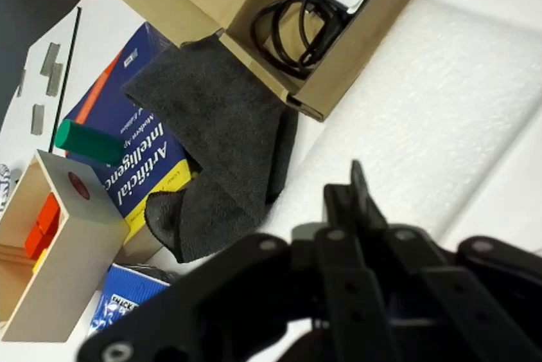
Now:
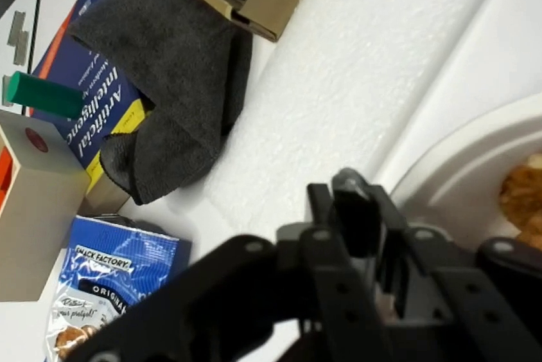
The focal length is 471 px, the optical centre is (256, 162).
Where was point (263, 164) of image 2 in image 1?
hidden
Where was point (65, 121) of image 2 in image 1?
[104, 166]
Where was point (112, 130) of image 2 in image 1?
[156, 186]
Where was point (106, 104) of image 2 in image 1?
[149, 158]
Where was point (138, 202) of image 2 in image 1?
[179, 261]
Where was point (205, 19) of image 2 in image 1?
[256, 93]
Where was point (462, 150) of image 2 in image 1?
hidden
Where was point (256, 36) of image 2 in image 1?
[302, 114]
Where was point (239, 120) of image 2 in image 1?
[283, 193]
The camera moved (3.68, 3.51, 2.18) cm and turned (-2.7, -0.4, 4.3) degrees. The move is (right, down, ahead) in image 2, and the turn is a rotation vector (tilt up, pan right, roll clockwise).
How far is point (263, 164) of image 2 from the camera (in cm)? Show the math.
In image 1: hidden, so can't triangulate
Depth ~ 31.6 cm
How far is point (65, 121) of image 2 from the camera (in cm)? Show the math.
In image 1: (104, 166)
Lens distortion: small
Corrected for the turn = (104, 166) rotated by (2.7, 0.4, -4.3) degrees = (107, 155)
Disparity in x = 107 - 65 = 42 px
Pixels from centre = 107 - 256 = -149 px
Depth = (focal length * move right - pixels from centre * move ahead) / disparity = (471 * 3.68 - (-149) * 2.18) / 42 = (1733.28 - (-324.82)) / 42 = 2058.1 / 42 = 49.0 cm
